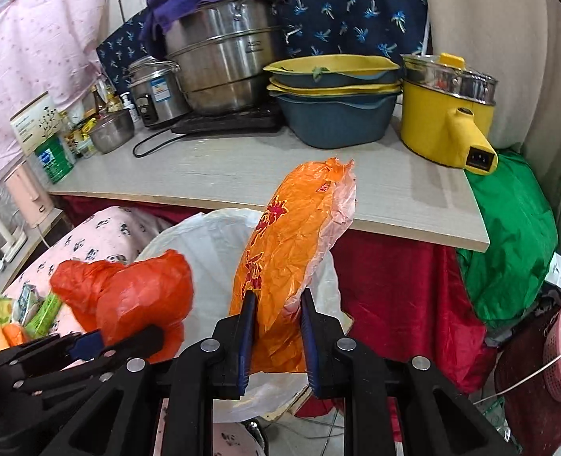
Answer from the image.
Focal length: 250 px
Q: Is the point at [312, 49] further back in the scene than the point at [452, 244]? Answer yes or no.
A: yes
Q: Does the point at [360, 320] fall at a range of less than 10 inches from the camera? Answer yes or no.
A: no
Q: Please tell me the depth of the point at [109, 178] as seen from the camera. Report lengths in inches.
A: 19.7 inches
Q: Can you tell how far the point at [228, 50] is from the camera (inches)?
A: 15.2 inches
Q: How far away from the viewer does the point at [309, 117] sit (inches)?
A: 13.8 inches
